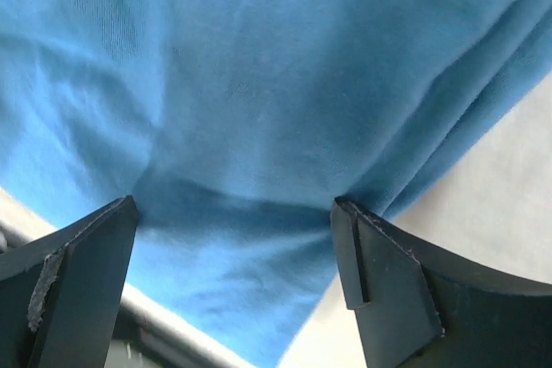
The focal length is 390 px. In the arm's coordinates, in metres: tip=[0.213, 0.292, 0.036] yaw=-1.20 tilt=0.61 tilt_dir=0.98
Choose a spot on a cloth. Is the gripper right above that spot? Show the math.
Cloth: at (235, 75)
Going straight down, the gripper lands at: (240, 200)
Gap right in the image ≈ -0.001 m
Gap up in the image ≈ 0.049 m
Image right, in the arm's axes = (cos(yaw), sin(yaw)) = (cos(-1.20), sin(-1.20)) = (0.362, -0.932)
Image up, in the arm's axes = (-sin(yaw), cos(yaw)) = (0.932, 0.362)
Move = gap right * image right + gap up * image up = -0.001 * (0.362, -0.932) + 0.049 * (0.932, 0.362) = (0.045, 0.019) m
New position = tip + move = (0.213, 0.292) + (0.045, 0.019) = (0.258, 0.311) m
Distance to move = sqrt(0.045^2 + 0.019^2) = 0.049 m
Lined up (within 0.02 m)? 0.049 >= 0.02, so no
